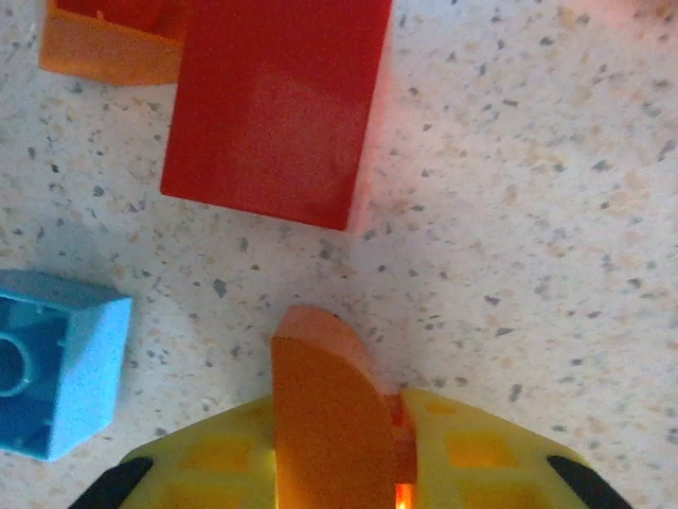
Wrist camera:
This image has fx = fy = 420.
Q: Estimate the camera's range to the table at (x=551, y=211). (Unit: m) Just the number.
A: 0.092
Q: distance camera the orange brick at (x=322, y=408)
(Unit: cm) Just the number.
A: 7.2
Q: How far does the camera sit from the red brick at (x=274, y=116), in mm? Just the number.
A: 65
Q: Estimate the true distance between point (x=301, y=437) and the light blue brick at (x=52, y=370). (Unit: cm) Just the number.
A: 5.5
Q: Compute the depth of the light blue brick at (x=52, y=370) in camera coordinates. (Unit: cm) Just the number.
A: 8.5
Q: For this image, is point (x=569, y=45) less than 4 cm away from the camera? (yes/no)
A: no
